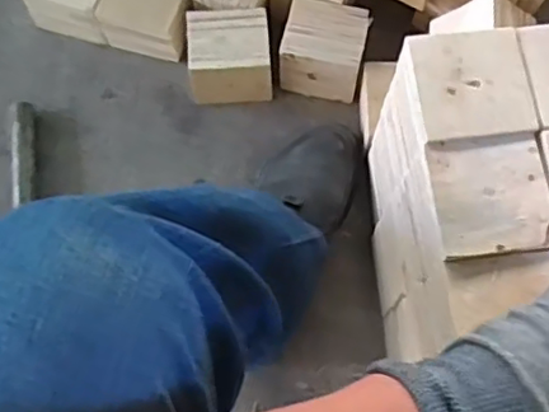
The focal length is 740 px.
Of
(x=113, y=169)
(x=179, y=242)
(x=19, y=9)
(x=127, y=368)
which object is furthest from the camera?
(x=19, y=9)

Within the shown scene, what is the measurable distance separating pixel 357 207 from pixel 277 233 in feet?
0.825

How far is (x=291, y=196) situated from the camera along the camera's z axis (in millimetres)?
781

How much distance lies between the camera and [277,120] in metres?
0.902

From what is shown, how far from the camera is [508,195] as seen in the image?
1.799 ft

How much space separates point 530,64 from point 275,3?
1.243 feet

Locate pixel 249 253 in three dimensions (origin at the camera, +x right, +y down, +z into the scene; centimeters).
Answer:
(-1.9, 3.7, 59.1)

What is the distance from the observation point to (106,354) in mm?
335

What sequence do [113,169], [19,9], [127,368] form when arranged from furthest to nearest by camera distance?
[19,9]
[113,169]
[127,368]

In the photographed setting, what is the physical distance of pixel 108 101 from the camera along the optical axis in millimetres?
932

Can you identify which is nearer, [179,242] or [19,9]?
[179,242]

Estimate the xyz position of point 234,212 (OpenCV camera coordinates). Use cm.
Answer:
(-2.9, 0.5, 56.1)

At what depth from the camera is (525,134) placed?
1.846 feet

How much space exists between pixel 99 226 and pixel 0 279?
0.053m

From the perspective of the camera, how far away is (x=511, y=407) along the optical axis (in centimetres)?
39.7

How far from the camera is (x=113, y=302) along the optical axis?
0.337 meters

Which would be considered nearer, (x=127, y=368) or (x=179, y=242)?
(x=127, y=368)

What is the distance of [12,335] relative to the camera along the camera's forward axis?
32.5 centimetres

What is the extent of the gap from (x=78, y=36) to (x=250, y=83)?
0.251 m

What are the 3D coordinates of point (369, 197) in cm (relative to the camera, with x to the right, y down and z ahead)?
(11.0, -1.0, 85.3)

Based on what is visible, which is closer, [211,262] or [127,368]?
[127,368]

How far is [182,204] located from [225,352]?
0.109 m

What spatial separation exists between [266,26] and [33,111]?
30.1cm
